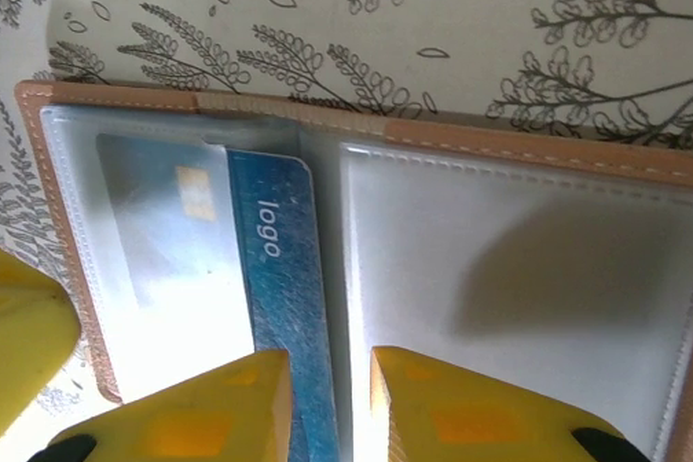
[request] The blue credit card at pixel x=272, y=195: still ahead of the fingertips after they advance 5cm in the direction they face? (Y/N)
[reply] N
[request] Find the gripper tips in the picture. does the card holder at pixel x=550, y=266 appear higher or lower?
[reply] higher
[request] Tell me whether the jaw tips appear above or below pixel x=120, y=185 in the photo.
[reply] below
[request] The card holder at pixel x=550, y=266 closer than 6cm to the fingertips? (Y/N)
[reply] Y
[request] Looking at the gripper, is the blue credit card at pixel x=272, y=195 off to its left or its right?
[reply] left
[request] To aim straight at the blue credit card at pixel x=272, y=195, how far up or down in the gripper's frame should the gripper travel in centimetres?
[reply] up 2.4
